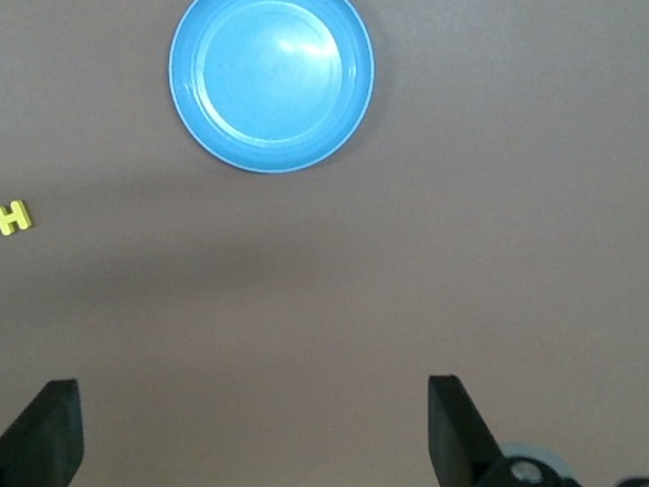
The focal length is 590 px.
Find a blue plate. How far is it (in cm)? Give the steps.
Position in the image: (272, 52)
Endpoints: (170, 69), (373, 69)
Span in pixels = 373 - 170 = 203 px
True span: about 19.7 cm
Distance = focal length * true span / span in pixels = 590 * 19.7 / 203 = 57.3 cm
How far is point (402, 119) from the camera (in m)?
0.591
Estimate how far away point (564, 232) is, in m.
0.599
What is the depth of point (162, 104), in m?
0.600
